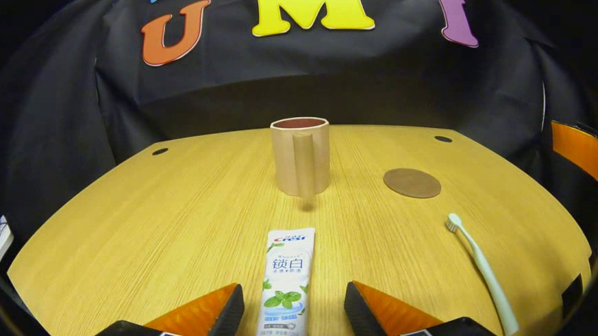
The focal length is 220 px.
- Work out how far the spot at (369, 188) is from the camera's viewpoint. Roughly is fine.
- around 0.31 metres
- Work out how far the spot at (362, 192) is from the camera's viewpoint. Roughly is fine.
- around 0.29 metres
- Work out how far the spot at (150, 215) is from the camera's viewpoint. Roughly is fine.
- around 0.26 metres
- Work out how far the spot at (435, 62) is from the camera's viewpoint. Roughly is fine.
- around 0.48 metres
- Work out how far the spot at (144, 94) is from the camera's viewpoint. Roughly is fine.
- around 0.61 metres
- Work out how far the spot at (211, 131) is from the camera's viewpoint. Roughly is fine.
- around 0.67 metres
